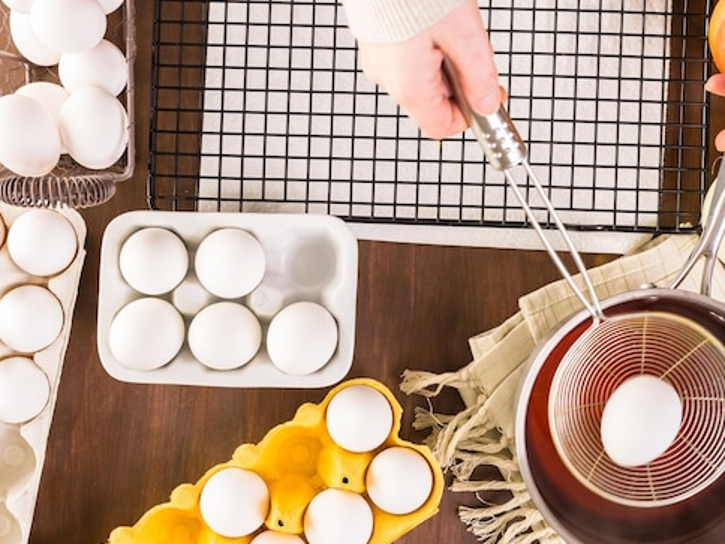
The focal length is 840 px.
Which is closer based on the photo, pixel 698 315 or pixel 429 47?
pixel 429 47

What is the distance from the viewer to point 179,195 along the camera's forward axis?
0.76 m

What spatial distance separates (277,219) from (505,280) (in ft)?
0.72

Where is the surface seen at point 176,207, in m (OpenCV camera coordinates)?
(-0.17, -0.06, 0.76)

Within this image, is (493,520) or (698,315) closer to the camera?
(698,315)

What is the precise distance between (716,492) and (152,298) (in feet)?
1.57

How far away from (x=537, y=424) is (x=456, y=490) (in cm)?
14

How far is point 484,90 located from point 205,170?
320mm

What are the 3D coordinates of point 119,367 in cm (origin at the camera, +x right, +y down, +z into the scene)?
(-20, 8, 69)

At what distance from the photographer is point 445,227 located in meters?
0.76

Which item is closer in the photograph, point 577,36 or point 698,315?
point 698,315

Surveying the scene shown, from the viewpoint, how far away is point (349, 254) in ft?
2.28

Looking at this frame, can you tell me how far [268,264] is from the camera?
2.38 ft

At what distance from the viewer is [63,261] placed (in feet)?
2.36

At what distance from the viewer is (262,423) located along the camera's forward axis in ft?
2.54

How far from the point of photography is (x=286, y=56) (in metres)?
0.75

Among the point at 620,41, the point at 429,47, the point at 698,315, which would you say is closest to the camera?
the point at 429,47

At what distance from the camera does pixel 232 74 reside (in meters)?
0.75

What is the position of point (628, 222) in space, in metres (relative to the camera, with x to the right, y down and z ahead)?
(0.24, -0.04, 0.74)

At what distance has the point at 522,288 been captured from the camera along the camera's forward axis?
2.50 feet

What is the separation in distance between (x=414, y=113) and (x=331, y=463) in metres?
0.31

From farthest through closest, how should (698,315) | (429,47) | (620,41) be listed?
(620,41), (698,315), (429,47)

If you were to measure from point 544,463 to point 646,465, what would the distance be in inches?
3.4
